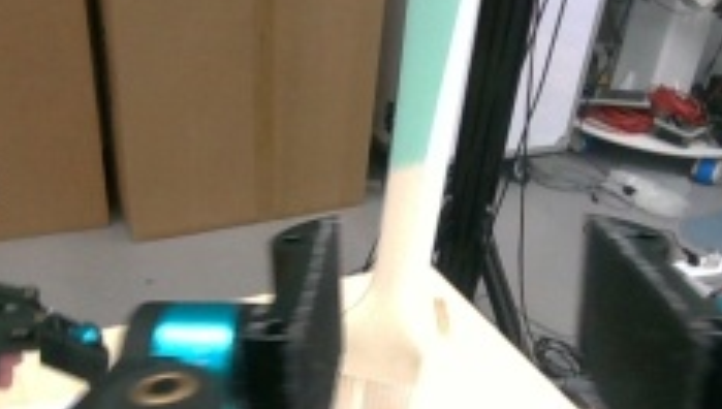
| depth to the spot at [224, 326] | 79 mm |
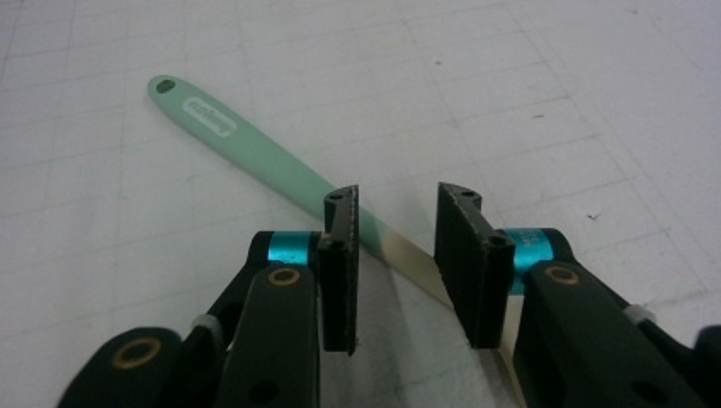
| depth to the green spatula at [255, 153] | 122 mm |
